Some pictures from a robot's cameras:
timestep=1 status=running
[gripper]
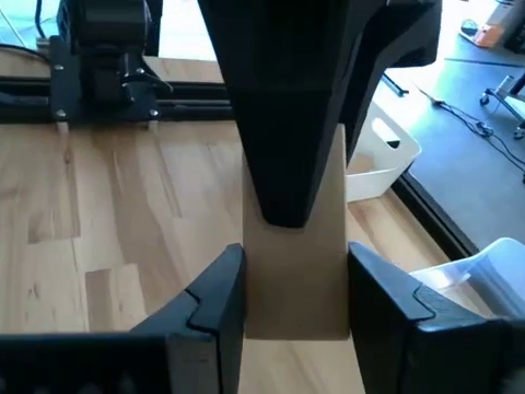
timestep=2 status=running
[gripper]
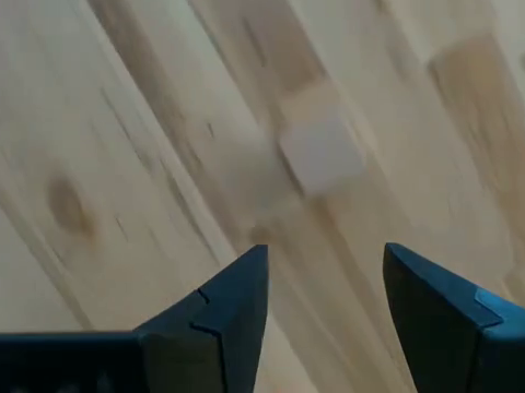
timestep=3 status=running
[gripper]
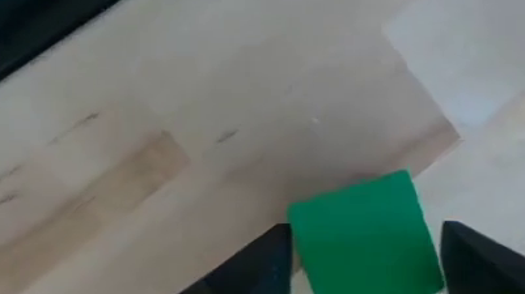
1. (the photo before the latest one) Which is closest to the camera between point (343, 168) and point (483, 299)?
Point (483, 299)
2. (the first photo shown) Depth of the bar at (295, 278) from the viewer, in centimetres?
About 10.7 cm
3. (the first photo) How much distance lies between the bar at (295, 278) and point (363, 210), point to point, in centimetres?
About 38.9 cm
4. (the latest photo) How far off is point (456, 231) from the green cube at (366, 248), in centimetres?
About 2.1 cm
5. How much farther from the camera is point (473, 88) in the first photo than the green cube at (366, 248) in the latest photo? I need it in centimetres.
355.5 cm
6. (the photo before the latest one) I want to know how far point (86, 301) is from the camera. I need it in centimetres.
About 20.2 cm
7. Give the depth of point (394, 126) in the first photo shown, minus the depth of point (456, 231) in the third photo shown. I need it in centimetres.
39.5 cm
